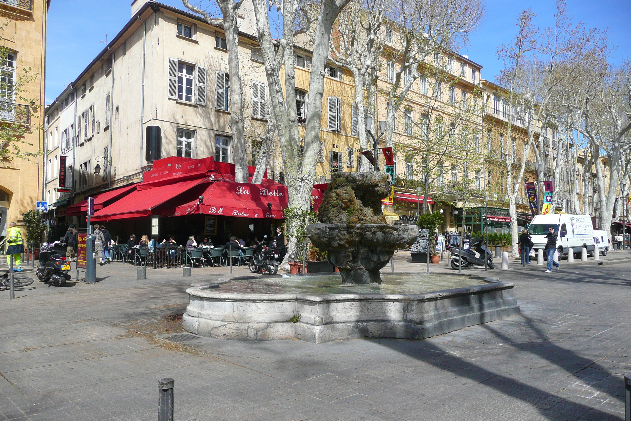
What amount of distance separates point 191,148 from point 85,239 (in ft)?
34.3

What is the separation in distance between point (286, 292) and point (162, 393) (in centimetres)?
464

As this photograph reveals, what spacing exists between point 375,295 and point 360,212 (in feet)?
5.86

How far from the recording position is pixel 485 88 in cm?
3834

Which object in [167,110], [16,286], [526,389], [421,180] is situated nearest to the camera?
[526,389]

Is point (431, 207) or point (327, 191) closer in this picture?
point (327, 191)

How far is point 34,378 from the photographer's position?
177 inches

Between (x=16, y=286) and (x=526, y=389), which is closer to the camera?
(x=526, y=389)

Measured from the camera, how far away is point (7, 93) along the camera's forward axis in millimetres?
21016

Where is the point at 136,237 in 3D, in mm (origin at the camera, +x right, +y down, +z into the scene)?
(-9231, 1382, 24188)

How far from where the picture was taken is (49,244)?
1309 cm

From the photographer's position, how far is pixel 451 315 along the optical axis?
21.6ft

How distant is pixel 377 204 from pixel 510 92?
21.0 m

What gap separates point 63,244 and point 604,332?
1269 cm

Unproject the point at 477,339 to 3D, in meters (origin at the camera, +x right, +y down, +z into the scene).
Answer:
(2.11, 1.68, 6.09)

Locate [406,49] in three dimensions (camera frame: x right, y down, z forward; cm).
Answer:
(393, -698, 2036)

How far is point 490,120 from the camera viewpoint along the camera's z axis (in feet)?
128

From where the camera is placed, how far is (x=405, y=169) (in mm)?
31234

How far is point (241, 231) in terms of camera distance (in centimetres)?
2241

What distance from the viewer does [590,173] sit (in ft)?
137

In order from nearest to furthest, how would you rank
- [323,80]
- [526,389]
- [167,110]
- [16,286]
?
[526,389], [16,286], [323,80], [167,110]

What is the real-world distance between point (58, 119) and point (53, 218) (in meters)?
8.76

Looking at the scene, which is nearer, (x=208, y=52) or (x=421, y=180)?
(x=208, y=52)
